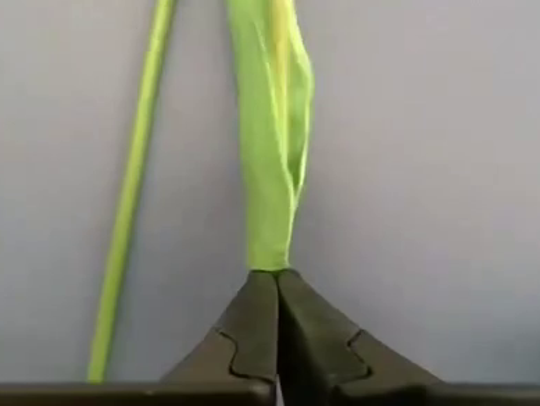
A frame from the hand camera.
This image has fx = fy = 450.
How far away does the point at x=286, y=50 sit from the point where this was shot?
107 mm
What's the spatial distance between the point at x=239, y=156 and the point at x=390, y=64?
45 mm
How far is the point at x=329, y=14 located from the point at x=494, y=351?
107 mm
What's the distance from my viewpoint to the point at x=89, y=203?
107 mm
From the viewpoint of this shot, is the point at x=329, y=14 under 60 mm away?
No
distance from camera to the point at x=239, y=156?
113 mm
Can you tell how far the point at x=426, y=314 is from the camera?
130 mm
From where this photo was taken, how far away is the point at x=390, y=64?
118 mm
